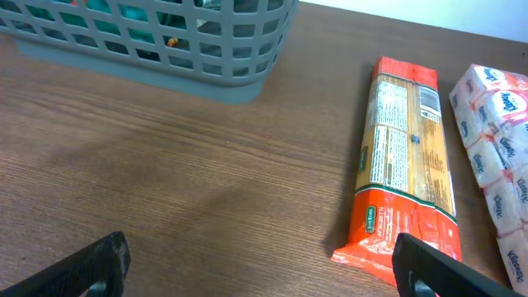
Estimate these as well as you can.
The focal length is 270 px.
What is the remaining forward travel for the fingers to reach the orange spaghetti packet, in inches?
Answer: 4.2 inches.
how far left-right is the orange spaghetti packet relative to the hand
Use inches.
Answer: 4.5 inches to the right.
